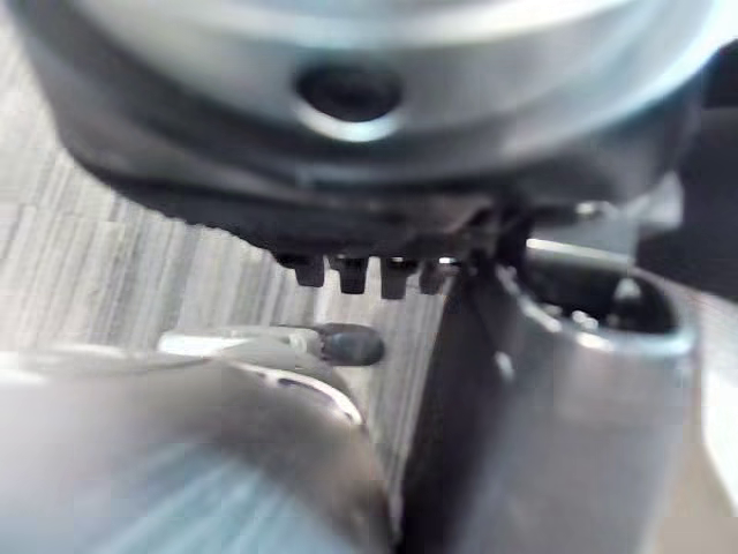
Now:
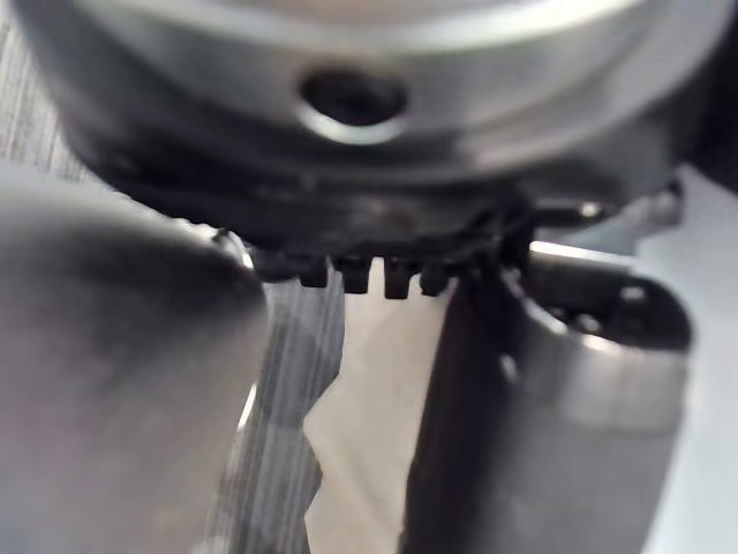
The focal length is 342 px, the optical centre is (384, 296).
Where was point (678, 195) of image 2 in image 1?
on the gripper
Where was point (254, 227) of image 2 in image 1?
on the gripper
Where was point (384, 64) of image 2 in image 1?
moved
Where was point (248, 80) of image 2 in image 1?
moved
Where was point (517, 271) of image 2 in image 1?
on the gripper
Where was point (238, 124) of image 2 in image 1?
on the gripper
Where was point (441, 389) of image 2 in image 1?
on the gripper
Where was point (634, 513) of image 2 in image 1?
moved
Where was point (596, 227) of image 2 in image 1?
moved
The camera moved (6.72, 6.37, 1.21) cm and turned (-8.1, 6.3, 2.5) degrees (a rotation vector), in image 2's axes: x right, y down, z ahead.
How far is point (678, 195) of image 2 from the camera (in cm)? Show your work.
Same point in image 1: it moves with the camera, so can't triangulate
Depth by eye: about 5.6 cm
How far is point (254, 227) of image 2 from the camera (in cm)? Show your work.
Same point in image 1: it moves with the camera, so can't triangulate
Depth by eye: about 7.0 cm
